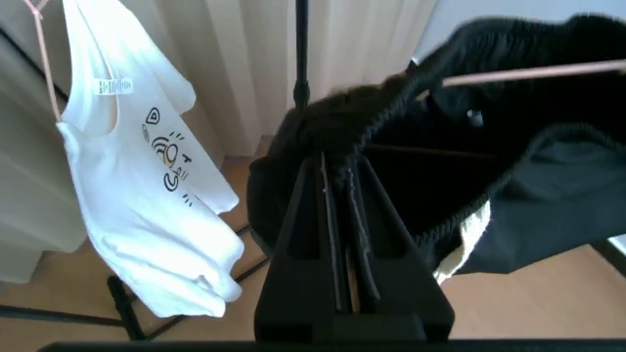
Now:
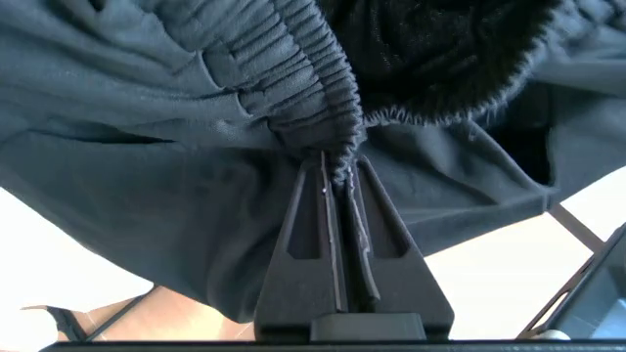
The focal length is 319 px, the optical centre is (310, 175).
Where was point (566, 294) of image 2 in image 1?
out of view
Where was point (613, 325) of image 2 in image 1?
out of view
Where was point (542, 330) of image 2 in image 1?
out of view
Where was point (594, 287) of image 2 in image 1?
out of view
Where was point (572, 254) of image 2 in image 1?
out of view
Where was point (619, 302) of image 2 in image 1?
out of view
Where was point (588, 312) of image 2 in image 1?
out of view
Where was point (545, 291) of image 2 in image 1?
out of view
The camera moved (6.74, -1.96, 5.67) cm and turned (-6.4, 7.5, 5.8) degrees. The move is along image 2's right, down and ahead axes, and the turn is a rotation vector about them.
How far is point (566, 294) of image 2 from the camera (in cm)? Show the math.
Same point in image 1: out of view, so can't triangulate
Depth ≈ 38.3 cm
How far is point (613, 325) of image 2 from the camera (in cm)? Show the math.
Same point in image 1: out of view, so can't triangulate
Depth ≈ 37.0 cm
